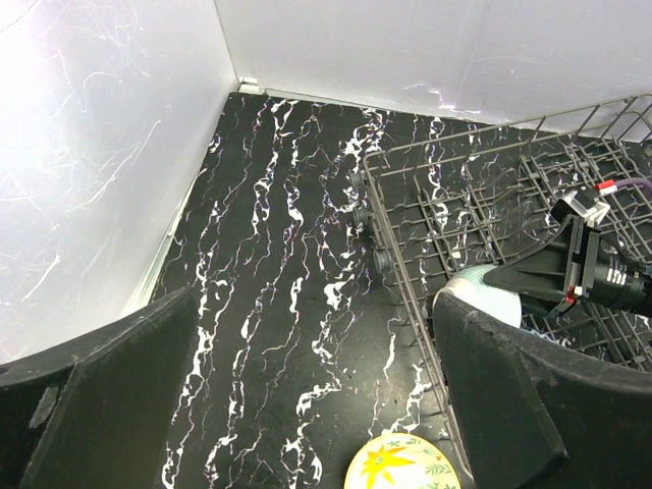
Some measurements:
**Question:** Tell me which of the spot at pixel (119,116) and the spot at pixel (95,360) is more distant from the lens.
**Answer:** spot at pixel (119,116)

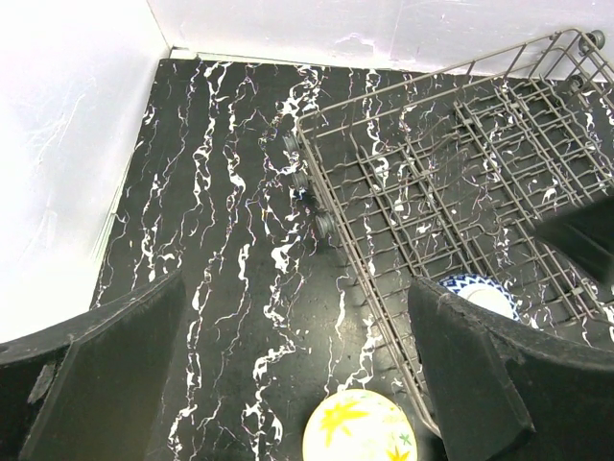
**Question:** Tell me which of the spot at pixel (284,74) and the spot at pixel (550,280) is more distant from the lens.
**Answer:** spot at pixel (284,74)

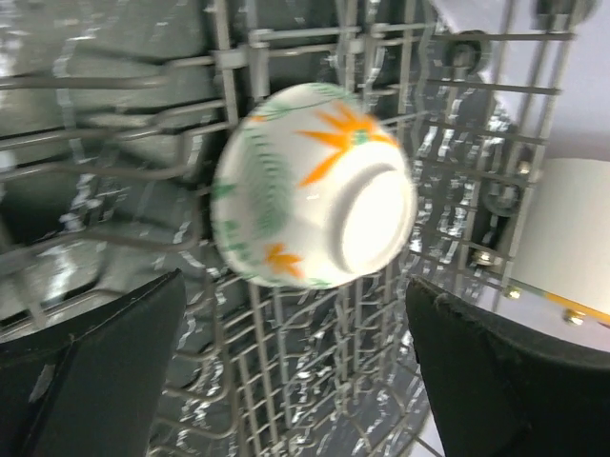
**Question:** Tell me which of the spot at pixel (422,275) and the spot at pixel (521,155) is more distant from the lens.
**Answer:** spot at pixel (521,155)

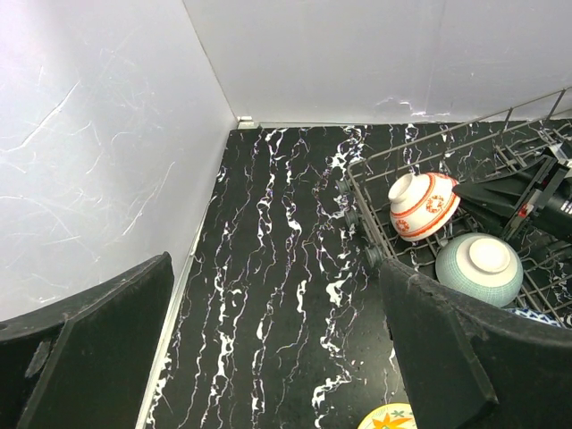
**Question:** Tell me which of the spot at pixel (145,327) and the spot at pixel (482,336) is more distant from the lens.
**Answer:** spot at pixel (145,327)

